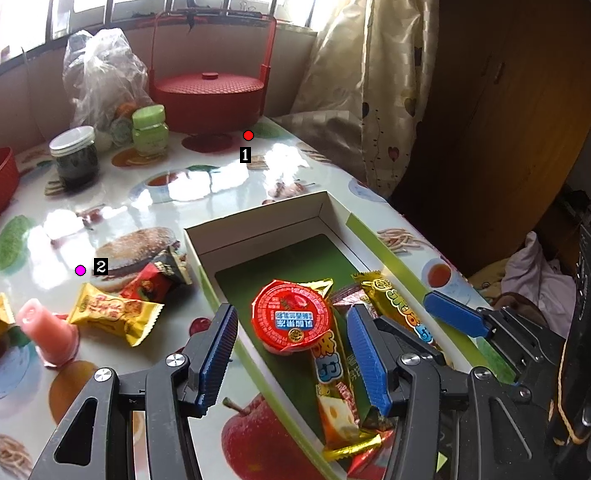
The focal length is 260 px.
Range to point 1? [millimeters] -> ~407 millimetres
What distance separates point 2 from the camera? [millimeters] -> ~170 millimetres
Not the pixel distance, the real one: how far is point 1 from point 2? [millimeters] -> ~333 millimetres
